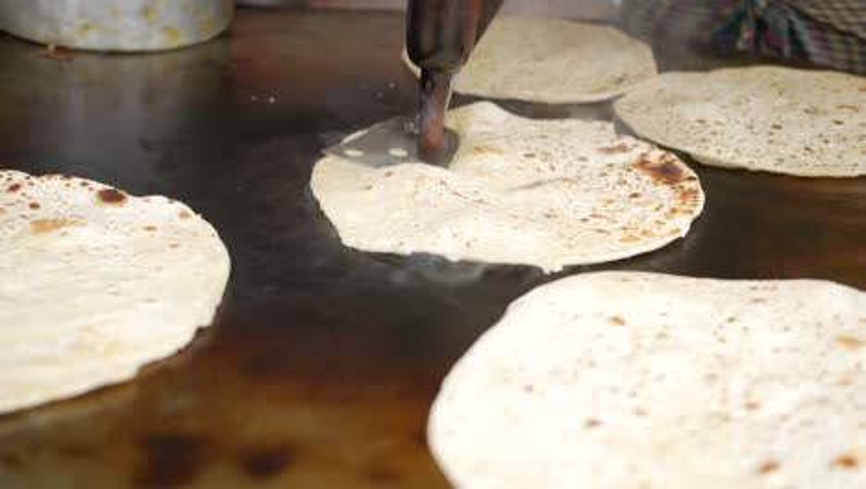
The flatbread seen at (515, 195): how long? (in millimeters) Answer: The longest visible dimension of the flatbread seen at (515, 195) is 200 mm.
